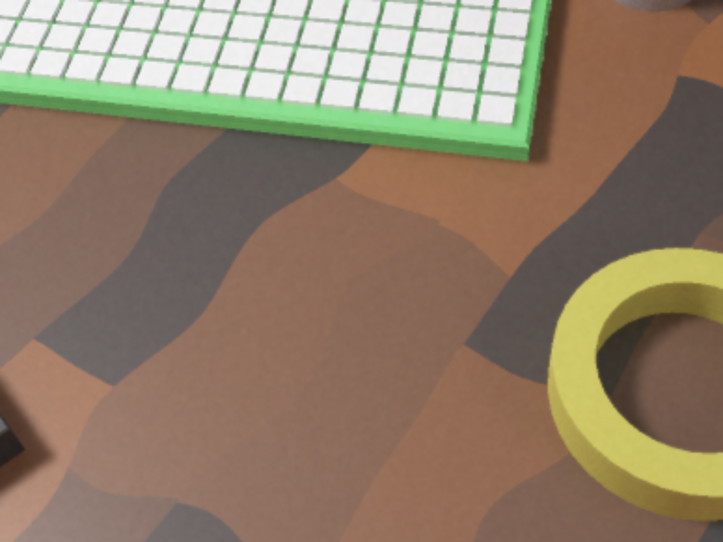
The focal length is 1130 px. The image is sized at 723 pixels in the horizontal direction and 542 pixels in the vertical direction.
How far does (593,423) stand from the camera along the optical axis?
43.6 cm

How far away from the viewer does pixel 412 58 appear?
557 mm

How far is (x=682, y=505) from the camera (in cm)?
42.8

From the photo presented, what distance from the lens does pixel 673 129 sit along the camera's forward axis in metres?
0.544
